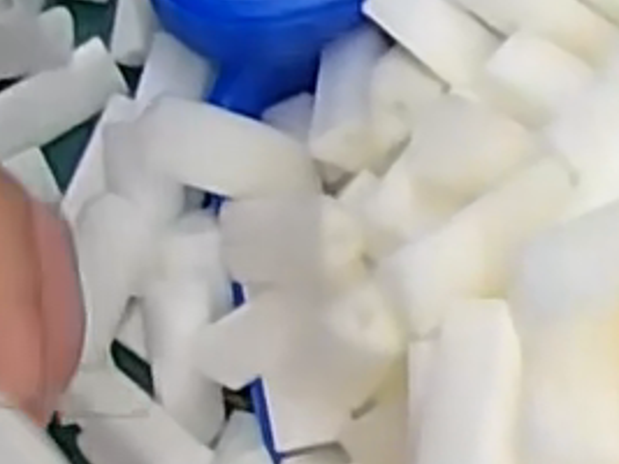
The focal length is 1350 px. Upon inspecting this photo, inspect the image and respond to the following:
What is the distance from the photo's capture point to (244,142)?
0.334 m

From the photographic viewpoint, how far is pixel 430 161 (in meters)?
0.305

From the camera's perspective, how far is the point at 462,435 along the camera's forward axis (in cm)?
28.2

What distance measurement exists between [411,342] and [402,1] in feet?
0.292

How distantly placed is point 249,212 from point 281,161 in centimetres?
1.5

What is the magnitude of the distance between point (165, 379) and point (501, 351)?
0.100 m

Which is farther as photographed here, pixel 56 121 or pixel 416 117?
pixel 56 121

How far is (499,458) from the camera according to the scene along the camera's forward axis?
0.279 meters

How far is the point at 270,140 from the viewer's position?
33.7cm

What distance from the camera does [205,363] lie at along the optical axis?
33.9 centimetres

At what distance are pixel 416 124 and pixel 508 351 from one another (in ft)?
0.200

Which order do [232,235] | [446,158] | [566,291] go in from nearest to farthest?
[566,291] < [446,158] < [232,235]

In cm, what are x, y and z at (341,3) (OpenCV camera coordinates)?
(0.8, -5.9, 34.4)

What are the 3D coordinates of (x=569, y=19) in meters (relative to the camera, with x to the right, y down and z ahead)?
(0.062, -0.050, 0.315)

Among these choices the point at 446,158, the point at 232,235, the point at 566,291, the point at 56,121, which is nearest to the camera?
the point at 566,291

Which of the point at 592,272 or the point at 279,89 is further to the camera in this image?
the point at 279,89

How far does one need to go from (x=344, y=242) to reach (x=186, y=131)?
0.050m

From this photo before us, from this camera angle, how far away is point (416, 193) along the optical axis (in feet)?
0.998

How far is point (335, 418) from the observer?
0.331 m

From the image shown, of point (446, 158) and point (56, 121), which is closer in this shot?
point (446, 158)

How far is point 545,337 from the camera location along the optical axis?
0.871 ft

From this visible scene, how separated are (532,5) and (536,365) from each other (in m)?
0.097

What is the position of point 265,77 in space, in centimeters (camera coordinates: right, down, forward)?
(-1.2, -4.3, 37.1)
